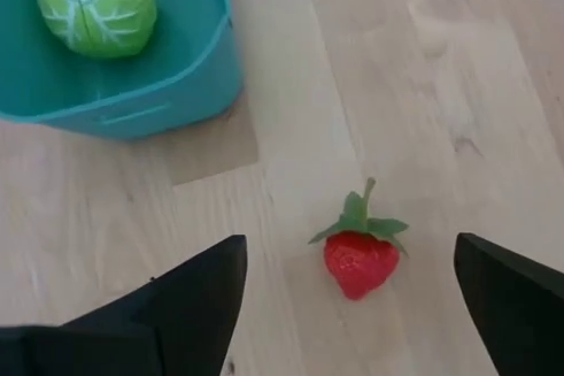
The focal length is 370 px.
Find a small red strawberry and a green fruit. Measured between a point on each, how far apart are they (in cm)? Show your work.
Small red strawberry: at (364, 247), depth ≈ 14.5 cm
Green fruit: at (99, 9), depth ≈ 16.1 cm
Gap in the image plane ≈ 15.2 cm
Depth gap = 16.1 − 14.5 = 1.6 cm
Distance = √(gap in the image plane² + depth gap²) = √(15.2² + 1.6²) = 15.3 cm
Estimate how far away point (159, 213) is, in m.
0.177
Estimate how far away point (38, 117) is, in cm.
12.9
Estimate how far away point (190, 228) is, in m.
0.175
